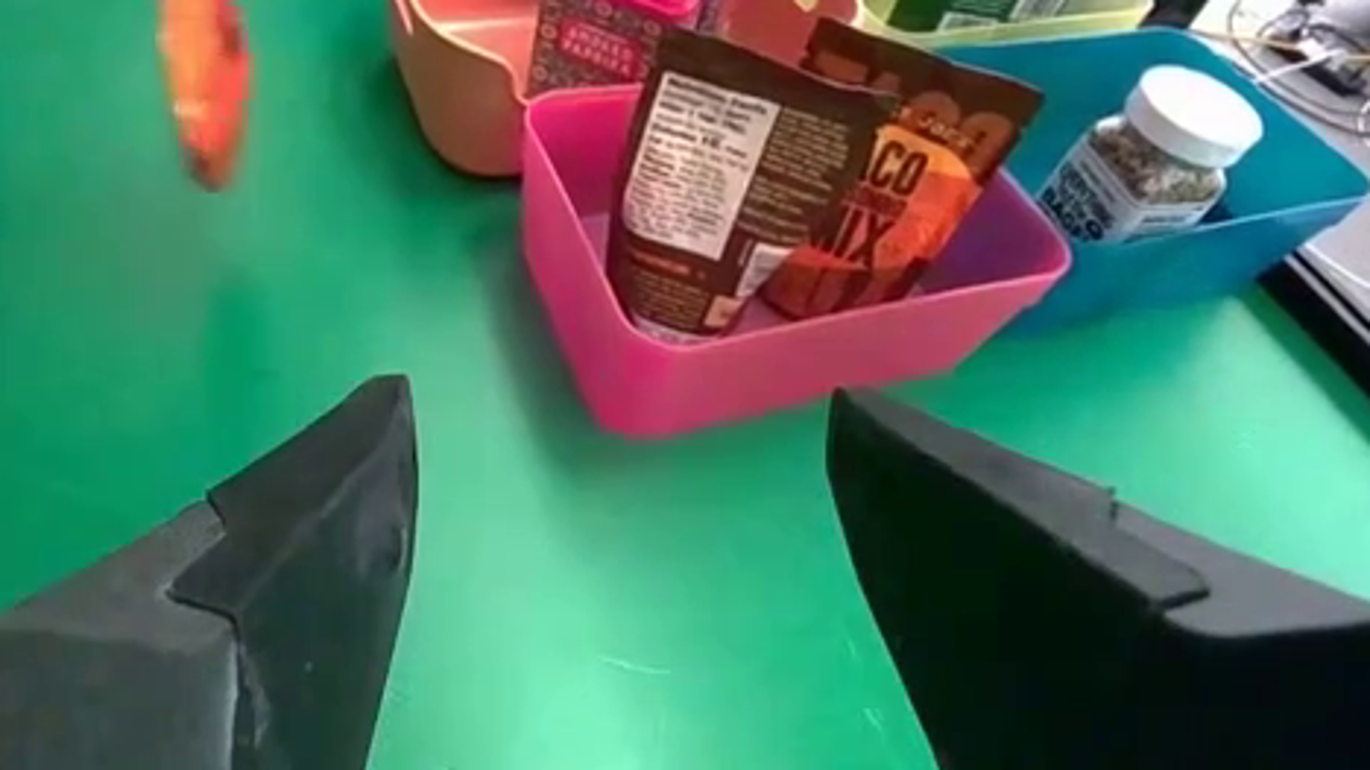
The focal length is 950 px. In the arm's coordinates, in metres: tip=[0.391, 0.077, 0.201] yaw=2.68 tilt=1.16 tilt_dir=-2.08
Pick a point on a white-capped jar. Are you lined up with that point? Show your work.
White-capped jar: at (1146, 150)
Spot straight below the gripper: below the picture
Gap right in the picture: about 0.231 m
Gap up in the picture: about 0.222 m
Picture right, in the arm's axes = (cos(yaw), sin(yaw)) = (cos(2.68), sin(2.68)) = (-0.895, 0.445)
Picture up, in the arm's axes = (-sin(yaw), cos(yaw)) = (-0.445, -0.895)
Move = gap right * picture right + gap up * picture up = 0.231 * (-0.895, 0.445) + 0.222 * (-0.445, -0.895) = (-0.306, -0.096) m
Target = tip + move = (0.391, 0.077) + (-0.306, -0.096) = (0.085, -0.019) m
Distance to move = sqrt((-0.306)^2 + (-0.096)^2) = 0.321 m
Lined up (within 0.02 m)? 0.321 >= 0.02, so no
